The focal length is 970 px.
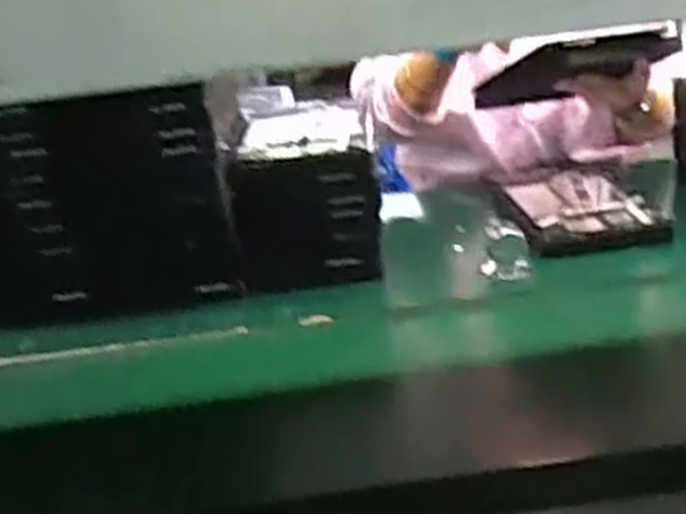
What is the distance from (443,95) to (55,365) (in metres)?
0.600

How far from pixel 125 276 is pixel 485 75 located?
0.521 metres

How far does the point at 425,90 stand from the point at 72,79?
102.0 cm

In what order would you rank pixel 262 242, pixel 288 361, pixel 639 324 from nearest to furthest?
pixel 288 361
pixel 262 242
pixel 639 324

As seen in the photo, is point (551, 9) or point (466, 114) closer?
point (551, 9)

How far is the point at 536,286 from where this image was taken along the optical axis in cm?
123.7

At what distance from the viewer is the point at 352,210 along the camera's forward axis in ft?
3.574

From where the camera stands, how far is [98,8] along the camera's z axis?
0.885ft

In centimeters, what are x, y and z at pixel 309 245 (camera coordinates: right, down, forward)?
(-3.8, -1.3, 108.5)

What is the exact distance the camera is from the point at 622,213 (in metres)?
1.146

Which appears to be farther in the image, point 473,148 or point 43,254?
point 473,148

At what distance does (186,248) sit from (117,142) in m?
0.138

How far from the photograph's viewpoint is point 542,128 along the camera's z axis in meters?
1.330

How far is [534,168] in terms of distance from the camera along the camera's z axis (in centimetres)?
135.1

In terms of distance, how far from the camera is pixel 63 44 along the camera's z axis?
27.3 centimetres

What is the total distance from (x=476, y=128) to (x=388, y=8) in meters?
1.080

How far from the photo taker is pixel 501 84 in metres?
1.263

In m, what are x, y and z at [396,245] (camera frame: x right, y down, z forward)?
(0.077, -0.016, 1.420)

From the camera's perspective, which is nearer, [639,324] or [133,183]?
[133,183]

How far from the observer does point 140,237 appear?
1060 millimetres

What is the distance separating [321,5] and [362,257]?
2.758 ft

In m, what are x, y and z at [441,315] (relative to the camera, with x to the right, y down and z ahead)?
(0.139, 0.083, 1.378)

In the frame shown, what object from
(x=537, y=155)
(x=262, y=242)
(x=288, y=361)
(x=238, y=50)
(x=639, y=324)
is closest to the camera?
(x=238, y=50)
